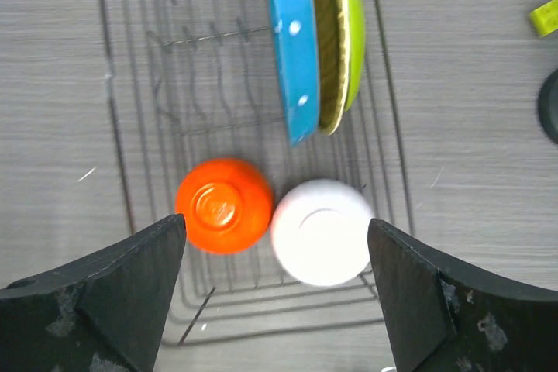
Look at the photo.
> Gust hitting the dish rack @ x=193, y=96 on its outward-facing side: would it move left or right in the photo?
Right.
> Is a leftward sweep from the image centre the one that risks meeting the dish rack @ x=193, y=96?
Yes.
